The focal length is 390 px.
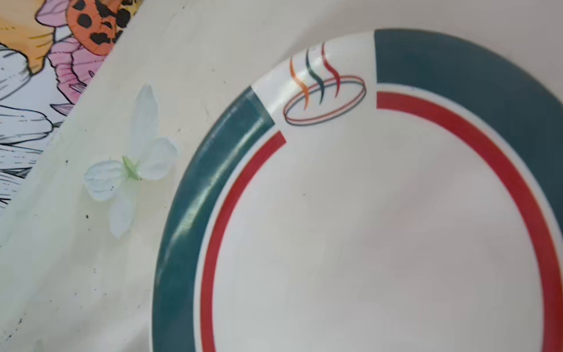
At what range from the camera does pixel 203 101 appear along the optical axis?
0.291 meters

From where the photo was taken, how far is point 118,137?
349 millimetres

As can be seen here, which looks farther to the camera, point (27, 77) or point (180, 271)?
point (27, 77)

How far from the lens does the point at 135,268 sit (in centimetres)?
29.8

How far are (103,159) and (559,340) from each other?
1.135 ft

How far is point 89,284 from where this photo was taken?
329mm

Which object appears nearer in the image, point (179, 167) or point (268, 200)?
point (268, 200)

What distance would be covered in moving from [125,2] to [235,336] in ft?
1.018

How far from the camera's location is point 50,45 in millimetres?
385

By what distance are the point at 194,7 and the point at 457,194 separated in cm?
24.9

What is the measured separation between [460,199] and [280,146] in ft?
0.305

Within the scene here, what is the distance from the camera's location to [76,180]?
0.376 metres

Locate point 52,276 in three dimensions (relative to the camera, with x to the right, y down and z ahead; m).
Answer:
(-0.200, 0.086, 0.367)

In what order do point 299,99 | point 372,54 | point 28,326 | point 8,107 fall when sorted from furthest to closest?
point 8,107 → point 28,326 → point 299,99 → point 372,54

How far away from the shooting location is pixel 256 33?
0.273 metres

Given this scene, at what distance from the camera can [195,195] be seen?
21.5 centimetres

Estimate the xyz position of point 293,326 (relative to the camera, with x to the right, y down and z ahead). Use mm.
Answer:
(6, 69, 183)

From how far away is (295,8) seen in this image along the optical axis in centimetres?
25.5

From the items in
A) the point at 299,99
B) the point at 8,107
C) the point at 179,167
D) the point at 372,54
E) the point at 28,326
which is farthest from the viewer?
the point at 8,107

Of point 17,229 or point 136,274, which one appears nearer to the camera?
point 136,274

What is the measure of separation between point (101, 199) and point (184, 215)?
0.162 metres

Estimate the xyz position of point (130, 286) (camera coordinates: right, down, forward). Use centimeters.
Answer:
(-11.0, 7.9, 29.7)

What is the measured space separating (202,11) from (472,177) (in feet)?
0.790
